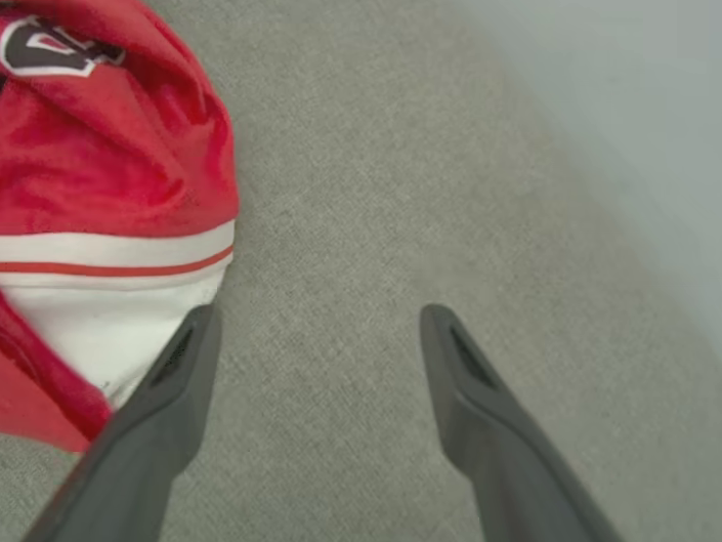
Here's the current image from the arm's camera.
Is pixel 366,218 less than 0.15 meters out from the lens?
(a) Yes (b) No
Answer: b
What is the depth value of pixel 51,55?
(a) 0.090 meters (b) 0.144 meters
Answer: b
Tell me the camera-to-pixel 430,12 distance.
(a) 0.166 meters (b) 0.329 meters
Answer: b
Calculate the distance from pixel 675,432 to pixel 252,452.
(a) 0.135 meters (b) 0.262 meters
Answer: b
